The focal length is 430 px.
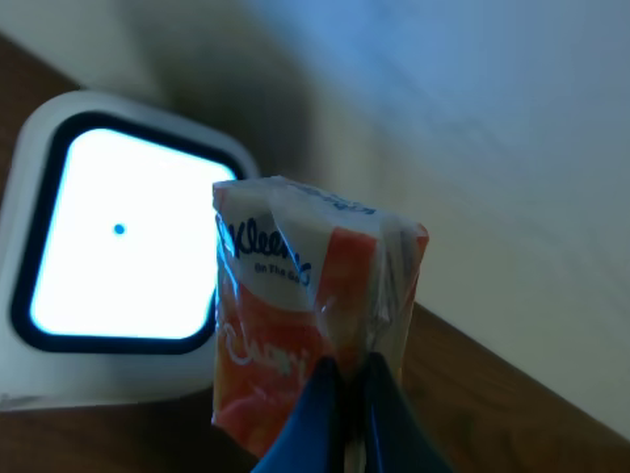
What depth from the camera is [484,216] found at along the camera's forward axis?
24.6 centimetres

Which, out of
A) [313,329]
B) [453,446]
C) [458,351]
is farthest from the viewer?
[458,351]

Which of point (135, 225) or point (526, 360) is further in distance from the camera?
point (526, 360)

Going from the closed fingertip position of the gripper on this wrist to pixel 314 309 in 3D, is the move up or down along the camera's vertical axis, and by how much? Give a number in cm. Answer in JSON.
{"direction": "up", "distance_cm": 1.8}

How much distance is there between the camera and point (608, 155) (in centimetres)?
18.5

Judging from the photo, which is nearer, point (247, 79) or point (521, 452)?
point (247, 79)

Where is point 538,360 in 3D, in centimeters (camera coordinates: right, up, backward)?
(23.1, -12.8, -42.3)

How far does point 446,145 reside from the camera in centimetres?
20.7

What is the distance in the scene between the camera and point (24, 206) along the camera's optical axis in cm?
14.5

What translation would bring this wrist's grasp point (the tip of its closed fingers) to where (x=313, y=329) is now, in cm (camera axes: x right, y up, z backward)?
(-0.7, 1.3, -0.5)

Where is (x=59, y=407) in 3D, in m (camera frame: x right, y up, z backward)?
(-0.118, -0.079, -0.204)

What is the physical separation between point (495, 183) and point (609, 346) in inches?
9.34

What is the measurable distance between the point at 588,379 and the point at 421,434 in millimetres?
474

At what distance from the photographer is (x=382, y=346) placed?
9.9 cm

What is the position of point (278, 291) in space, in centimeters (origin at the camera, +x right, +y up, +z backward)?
(-0.8, -1.3, -10.3)

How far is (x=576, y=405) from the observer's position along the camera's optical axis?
1.686 feet

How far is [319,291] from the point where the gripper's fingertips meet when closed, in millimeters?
23

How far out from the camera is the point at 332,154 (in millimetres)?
237

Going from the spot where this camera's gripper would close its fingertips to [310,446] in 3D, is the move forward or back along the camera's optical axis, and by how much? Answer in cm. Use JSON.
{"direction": "back", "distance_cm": 3.5}

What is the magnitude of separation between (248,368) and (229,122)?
16.0cm

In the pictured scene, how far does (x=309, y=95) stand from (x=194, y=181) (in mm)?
70

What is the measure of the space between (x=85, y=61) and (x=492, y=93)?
20.3cm

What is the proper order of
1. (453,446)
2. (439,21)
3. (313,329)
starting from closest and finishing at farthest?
1. (313,329)
2. (439,21)
3. (453,446)

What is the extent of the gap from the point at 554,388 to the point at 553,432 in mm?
50

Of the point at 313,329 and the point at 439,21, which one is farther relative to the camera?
the point at 439,21

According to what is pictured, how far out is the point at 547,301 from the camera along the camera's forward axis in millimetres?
314

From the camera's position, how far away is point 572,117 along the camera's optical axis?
17.3 centimetres
